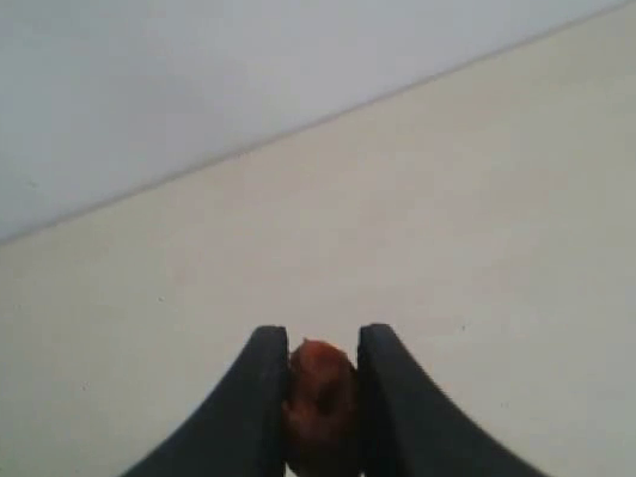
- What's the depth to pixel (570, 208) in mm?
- 310 millimetres
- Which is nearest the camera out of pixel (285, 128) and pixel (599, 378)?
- Pixel (599, 378)
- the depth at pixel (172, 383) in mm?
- 363 millimetres
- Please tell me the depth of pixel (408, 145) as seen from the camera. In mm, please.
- 369 millimetres
